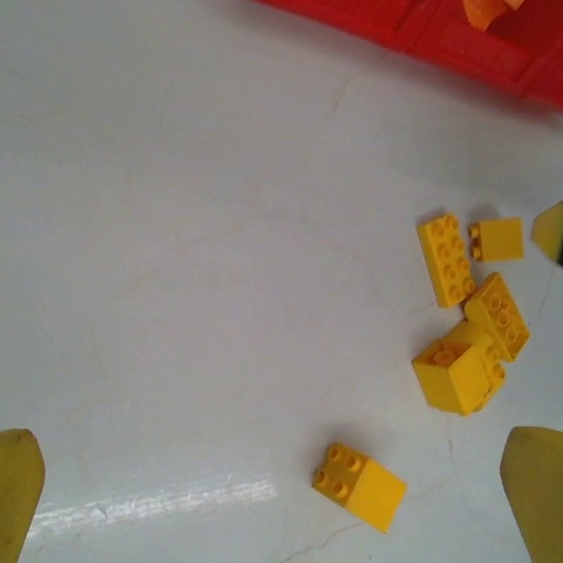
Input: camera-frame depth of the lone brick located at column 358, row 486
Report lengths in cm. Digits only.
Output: 26
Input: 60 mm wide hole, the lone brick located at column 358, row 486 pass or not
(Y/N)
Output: Y.
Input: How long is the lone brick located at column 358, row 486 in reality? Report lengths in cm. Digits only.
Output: 5
